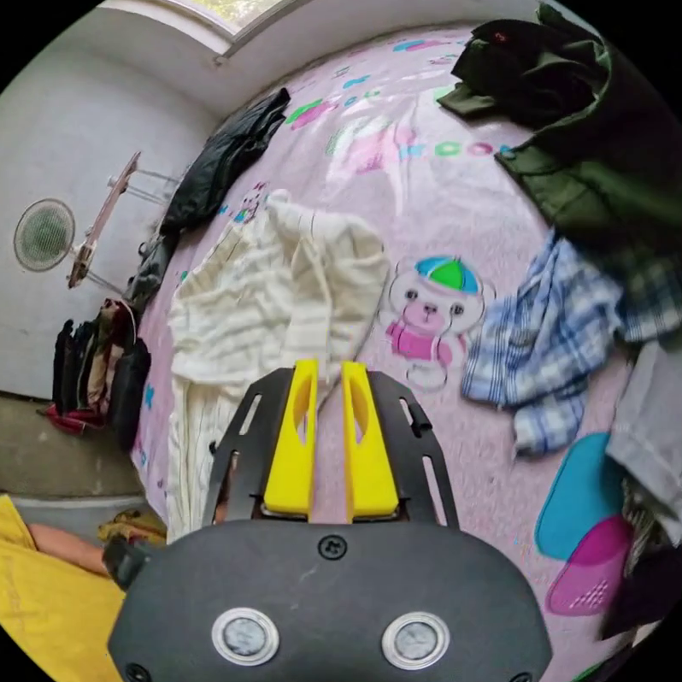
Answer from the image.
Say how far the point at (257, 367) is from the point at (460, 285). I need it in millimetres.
236 millimetres
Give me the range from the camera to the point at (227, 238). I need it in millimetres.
378 millimetres
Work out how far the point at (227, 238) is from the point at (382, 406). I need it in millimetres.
417 millimetres
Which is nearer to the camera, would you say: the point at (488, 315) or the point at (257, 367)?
The point at (488, 315)
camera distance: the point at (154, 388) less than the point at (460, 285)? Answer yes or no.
No
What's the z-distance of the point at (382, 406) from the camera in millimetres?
88 millimetres
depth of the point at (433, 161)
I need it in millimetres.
251 millimetres
